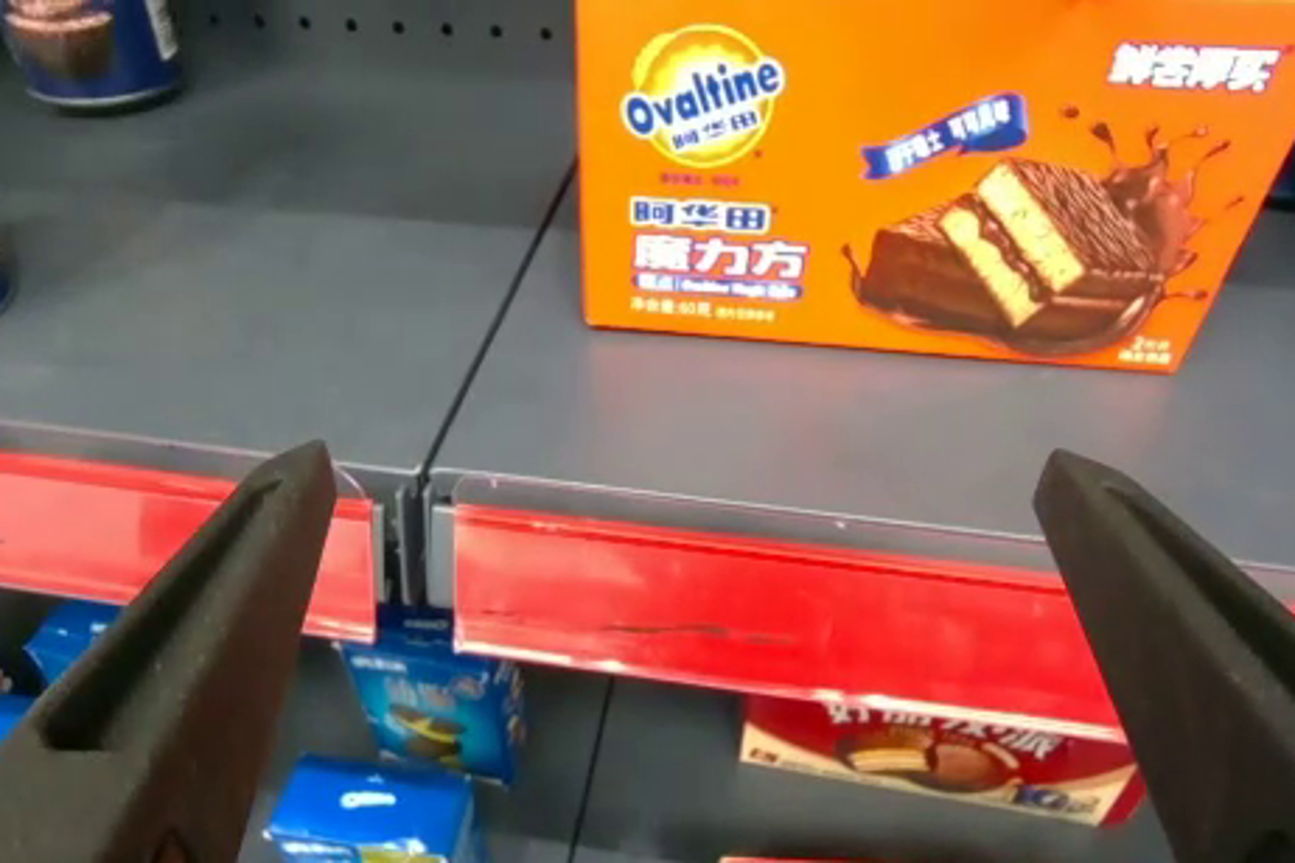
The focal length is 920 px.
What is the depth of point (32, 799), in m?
0.07
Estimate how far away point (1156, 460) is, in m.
0.25
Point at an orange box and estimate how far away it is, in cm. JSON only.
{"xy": [968, 169], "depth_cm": 24.7}
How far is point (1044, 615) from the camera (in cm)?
22.7
